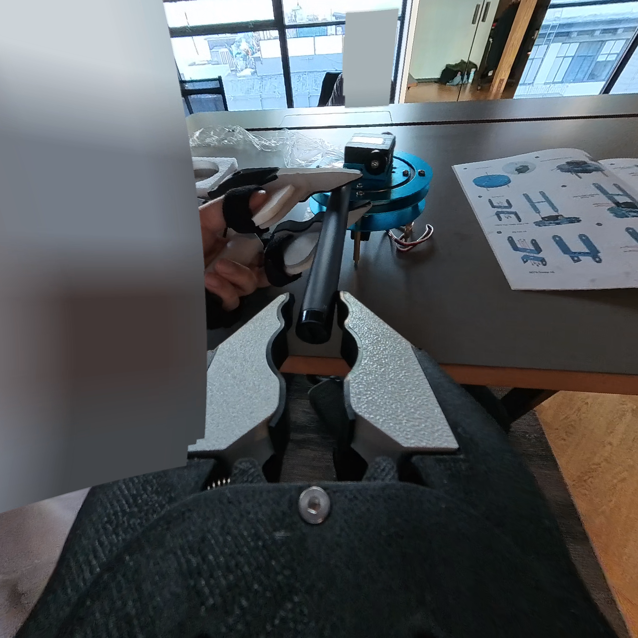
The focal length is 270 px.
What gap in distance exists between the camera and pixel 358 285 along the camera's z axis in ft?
0.885

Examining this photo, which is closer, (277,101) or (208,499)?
(208,499)

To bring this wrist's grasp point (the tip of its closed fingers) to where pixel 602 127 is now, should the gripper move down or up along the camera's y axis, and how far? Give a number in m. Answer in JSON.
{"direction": "up", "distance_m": 0.343}

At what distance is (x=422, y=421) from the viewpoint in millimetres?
70

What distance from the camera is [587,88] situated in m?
2.790

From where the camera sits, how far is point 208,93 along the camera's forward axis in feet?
7.228

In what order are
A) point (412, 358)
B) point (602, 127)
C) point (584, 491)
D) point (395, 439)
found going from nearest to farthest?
point (395, 439), point (412, 358), point (602, 127), point (584, 491)

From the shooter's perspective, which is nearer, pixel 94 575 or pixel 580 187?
pixel 94 575

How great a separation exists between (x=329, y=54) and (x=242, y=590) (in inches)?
152.53

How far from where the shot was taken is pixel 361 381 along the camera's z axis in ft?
0.267

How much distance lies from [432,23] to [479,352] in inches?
123.55

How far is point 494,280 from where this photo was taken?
262mm

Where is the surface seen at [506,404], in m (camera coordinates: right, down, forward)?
(0.714, 0.325, 1.021)

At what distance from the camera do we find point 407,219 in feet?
0.826

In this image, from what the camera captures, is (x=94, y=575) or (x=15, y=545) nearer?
(x=94, y=575)

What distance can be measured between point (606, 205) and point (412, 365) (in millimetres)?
400

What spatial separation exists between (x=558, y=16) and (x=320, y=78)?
7.275 ft

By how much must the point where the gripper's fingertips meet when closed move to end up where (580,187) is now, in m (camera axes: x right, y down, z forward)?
(0.330, -0.151, 0.183)

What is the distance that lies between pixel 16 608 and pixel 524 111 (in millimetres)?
955

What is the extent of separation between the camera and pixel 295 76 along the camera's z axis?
2.915 meters

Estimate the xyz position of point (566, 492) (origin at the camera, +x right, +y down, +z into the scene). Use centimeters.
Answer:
(97.8, 68.7, 105.9)

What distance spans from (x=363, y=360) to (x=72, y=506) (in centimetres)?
23.3

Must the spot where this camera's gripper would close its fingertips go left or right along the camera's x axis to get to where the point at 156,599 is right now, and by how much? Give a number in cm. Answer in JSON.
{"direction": "left", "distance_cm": 2.3}

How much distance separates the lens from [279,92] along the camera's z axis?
9.931 feet

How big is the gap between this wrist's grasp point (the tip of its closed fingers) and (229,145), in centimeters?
56.0

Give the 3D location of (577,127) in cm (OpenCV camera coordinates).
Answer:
(48.6, -36.1, 50.5)

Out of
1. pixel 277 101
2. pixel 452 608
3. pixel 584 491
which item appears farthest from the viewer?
pixel 277 101
